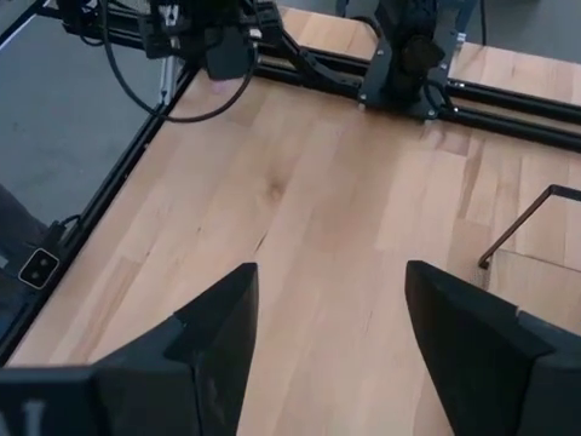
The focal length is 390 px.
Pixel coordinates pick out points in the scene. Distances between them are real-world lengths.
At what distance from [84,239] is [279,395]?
0.35 metres

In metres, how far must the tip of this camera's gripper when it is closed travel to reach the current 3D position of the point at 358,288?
0.40

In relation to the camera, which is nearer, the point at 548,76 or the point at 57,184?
the point at 548,76

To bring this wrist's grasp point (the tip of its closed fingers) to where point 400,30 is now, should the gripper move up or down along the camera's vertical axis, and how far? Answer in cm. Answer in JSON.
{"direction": "up", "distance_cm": 26.7}

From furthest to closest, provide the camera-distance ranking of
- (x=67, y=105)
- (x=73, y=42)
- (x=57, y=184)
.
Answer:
(x=73, y=42)
(x=67, y=105)
(x=57, y=184)

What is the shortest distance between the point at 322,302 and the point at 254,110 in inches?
13.37

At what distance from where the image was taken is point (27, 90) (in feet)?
6.20

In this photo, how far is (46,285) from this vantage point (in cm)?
51.3

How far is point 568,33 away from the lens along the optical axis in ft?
6.38

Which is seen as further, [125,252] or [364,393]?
[125,252]

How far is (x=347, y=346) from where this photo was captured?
1.510ft

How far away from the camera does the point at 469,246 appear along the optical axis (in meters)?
0.51

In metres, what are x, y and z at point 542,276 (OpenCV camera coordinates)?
(0.290, 0.067, 0.437)

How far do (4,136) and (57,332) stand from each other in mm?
1689

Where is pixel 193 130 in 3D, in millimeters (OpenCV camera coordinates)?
(-158, -143, 634)

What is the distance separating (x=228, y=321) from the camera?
0.238 ft

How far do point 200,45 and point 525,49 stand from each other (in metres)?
2.02

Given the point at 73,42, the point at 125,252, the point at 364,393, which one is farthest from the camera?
the point at 73,42

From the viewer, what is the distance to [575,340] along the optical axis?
0.205ft

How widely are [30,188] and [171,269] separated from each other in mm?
1437

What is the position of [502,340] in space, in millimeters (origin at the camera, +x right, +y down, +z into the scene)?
(37, 21, 66)

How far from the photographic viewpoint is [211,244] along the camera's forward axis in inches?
21.02

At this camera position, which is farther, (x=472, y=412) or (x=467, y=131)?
(x=467, y=131)

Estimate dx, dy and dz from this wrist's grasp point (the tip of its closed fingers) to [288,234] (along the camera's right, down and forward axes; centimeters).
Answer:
(-1.5, 0.4, 42.5)

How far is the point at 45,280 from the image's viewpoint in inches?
19.93

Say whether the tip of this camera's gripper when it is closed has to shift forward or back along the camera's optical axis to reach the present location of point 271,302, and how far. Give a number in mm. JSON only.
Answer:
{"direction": "forward", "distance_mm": 382}

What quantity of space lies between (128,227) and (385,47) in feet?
1.68
